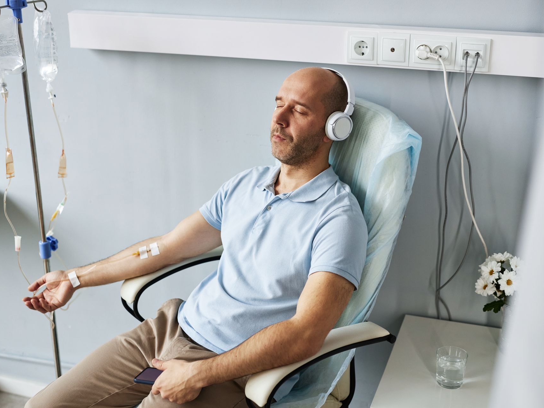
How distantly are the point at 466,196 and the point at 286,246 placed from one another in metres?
0.59

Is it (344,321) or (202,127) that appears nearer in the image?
(344,321)

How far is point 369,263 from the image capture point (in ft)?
4.38

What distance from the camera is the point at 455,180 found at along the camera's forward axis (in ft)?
5.20

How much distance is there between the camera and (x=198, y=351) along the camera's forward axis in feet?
4.59

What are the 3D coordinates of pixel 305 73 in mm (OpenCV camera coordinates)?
(90, -354, 1419)

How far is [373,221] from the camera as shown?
53.8 inches

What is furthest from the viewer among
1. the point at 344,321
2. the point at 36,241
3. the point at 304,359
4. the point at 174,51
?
the point at 36,241

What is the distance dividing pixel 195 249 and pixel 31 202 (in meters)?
0.79

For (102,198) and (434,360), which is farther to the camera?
(102,198)

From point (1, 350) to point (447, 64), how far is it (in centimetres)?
208

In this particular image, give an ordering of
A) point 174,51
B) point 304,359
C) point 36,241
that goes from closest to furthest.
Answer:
point 304,359 < point 174,51 < point 36,241

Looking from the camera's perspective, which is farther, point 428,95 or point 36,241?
point 36,241

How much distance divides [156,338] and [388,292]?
77 cm

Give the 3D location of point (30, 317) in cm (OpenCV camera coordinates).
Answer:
(-99, 47, 216)

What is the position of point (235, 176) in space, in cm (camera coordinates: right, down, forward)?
(-11, -8, 159)

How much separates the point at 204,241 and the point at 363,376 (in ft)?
2.56

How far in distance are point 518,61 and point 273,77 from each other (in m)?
0.70

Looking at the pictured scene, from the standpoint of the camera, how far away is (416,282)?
1716mm

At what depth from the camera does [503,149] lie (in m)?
1.52

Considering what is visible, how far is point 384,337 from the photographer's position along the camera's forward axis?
1.21 meters

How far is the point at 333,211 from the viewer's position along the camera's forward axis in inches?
52.6

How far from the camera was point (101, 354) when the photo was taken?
146 cm
